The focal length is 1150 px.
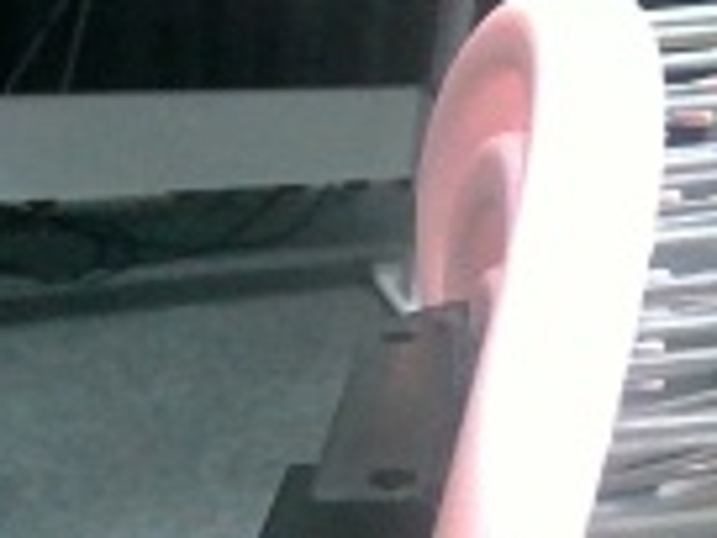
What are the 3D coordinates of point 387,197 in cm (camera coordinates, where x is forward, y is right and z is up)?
(230.1, 6.5, 13.8)

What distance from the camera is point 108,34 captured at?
1.834 meters

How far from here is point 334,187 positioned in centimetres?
231.9

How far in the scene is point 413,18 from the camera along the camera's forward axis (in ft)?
6.465

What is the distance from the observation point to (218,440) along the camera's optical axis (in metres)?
1.597

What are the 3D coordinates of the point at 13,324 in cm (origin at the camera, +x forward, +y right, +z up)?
(180.7, -51.1, -8.8)

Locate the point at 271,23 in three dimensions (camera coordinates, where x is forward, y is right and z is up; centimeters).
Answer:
(190.5, -13.0, 38.9)

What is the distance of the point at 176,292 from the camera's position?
1.929 meters

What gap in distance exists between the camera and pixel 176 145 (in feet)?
5.526

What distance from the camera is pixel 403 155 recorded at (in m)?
1.810

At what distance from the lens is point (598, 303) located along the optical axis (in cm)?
6.7

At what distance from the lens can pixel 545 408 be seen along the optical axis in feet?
0.216
